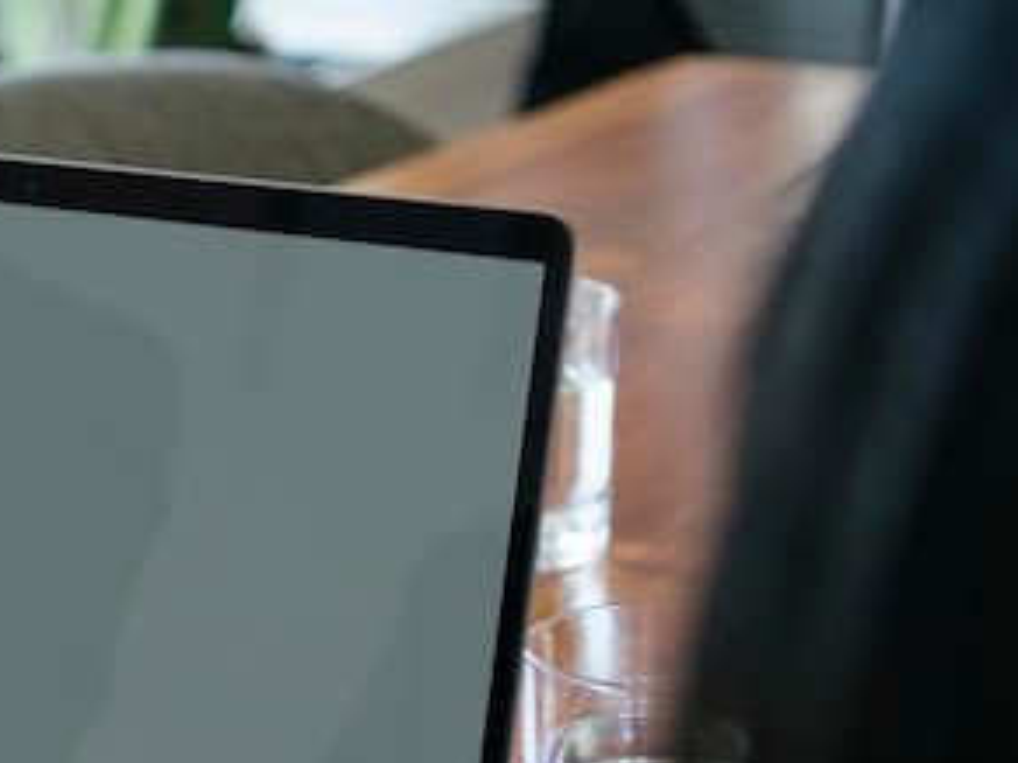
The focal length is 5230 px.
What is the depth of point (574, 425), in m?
1.695
